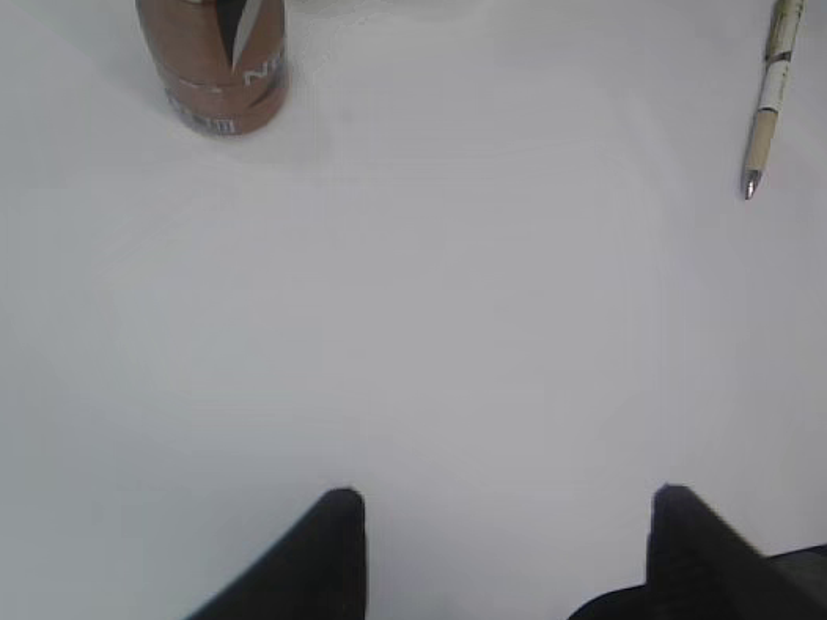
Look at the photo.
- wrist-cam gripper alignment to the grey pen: 16 cm right, 6 cm up
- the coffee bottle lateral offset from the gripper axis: 11 cm left
